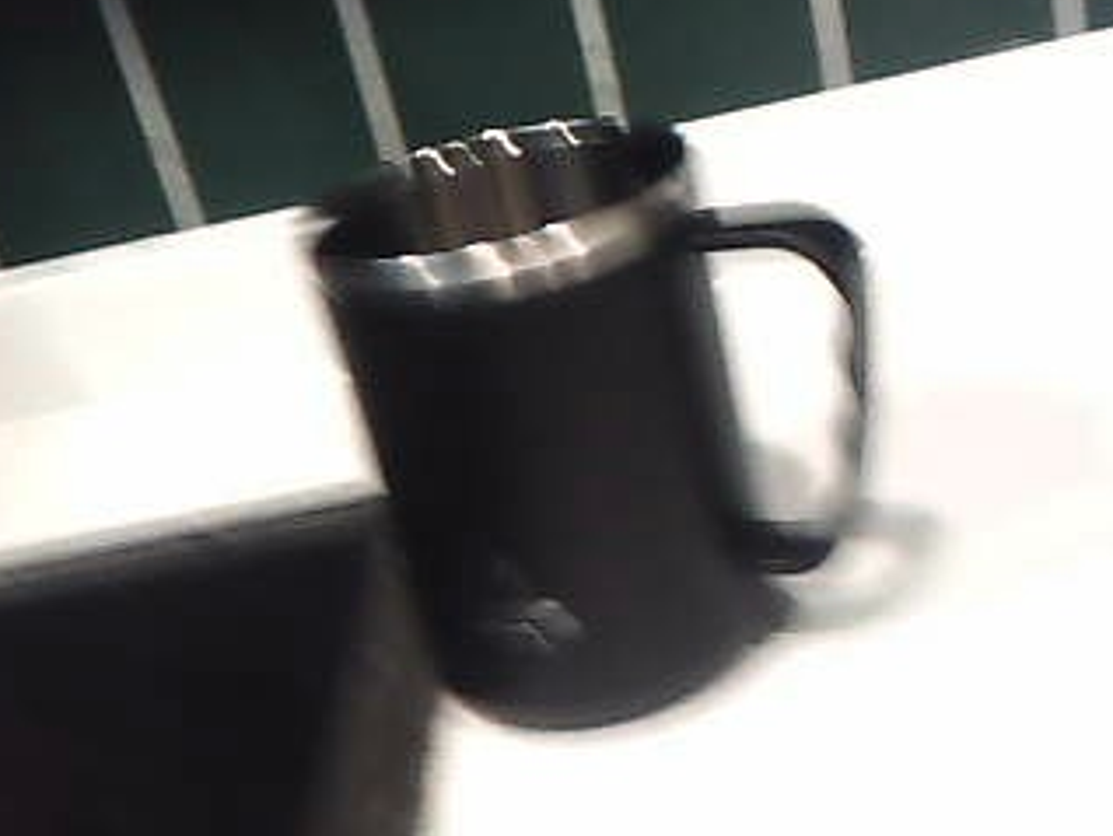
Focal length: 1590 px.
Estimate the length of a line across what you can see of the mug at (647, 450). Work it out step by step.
Actual span ≈ 13.4 cm
Opposite edges: (546, 122), (716, 674)
Span in the image = √((716 - 546)² + (674 - 122)²) = 578 px
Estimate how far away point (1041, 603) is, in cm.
34.5
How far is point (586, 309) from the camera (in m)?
0.308
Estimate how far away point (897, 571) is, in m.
0.370
